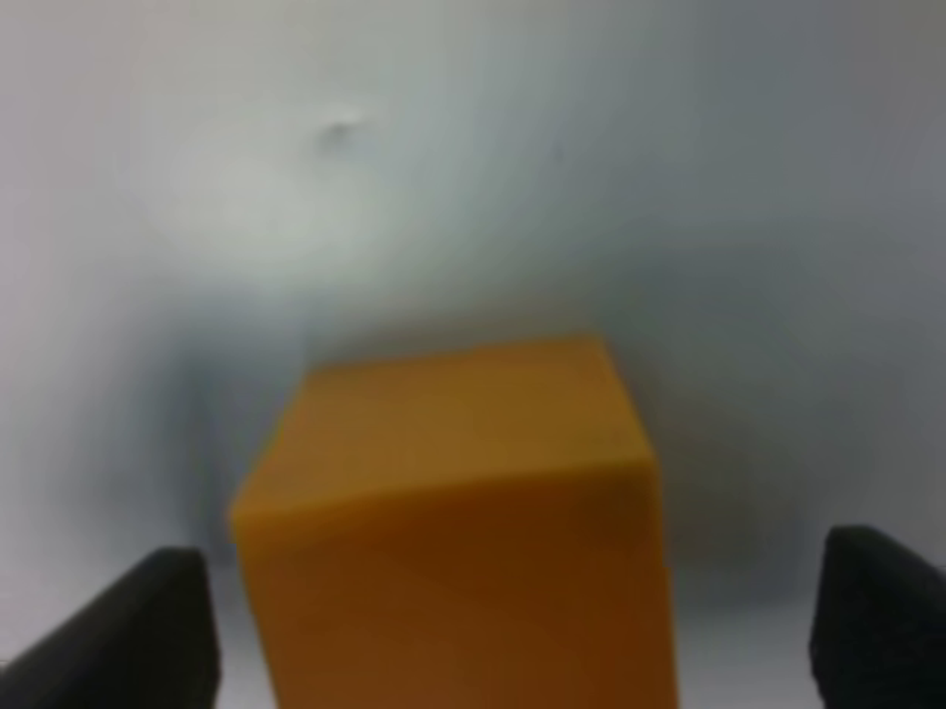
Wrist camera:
[request] How far is the fingertip position from the loose orange cube seen at (460, 517)? Roughly is fine.
[reply] It's 0.04 meters.
